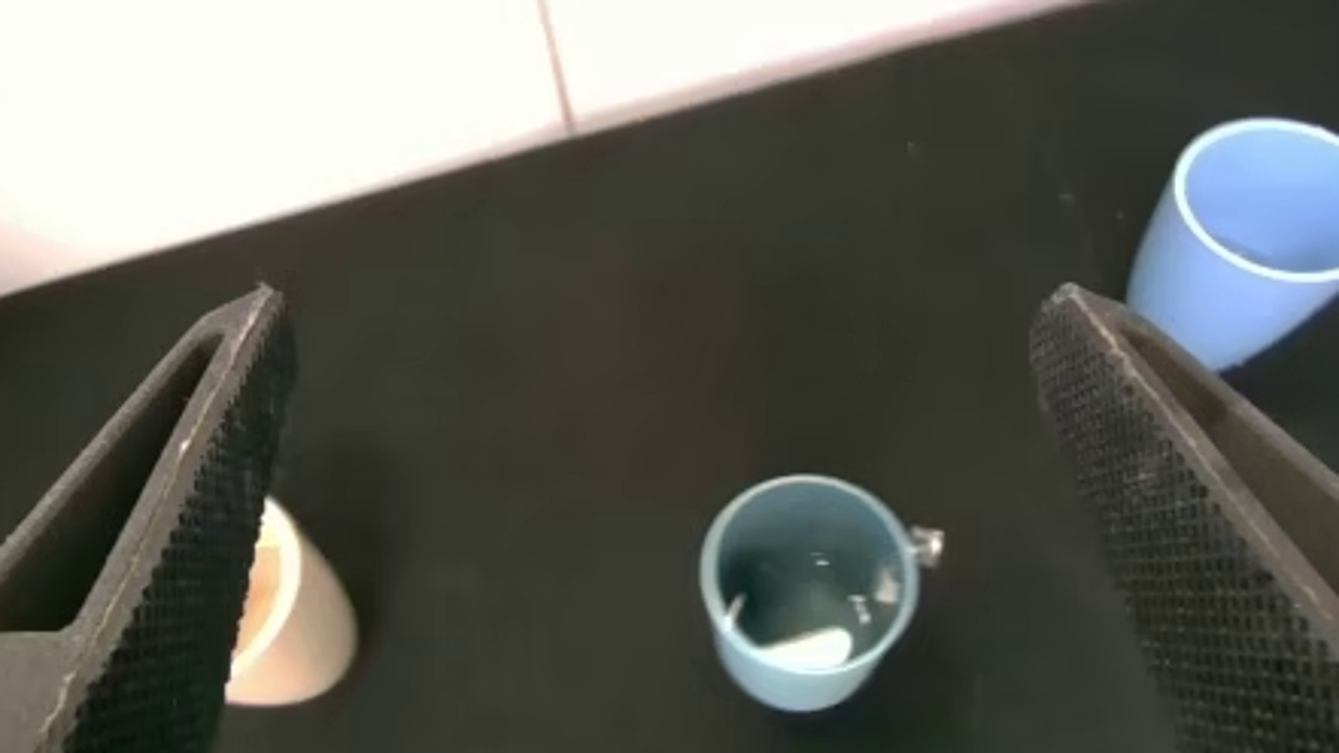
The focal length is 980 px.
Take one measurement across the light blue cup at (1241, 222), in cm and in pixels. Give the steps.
True size ≈ 7.7 cm
Endpoints: (1179, 160), (1323, 304)
Size in pixels = √((1323 − 1179)² + (304 − 160)²) = 204 px
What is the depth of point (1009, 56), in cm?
57.0
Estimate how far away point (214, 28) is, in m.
0.505
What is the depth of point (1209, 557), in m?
0.087
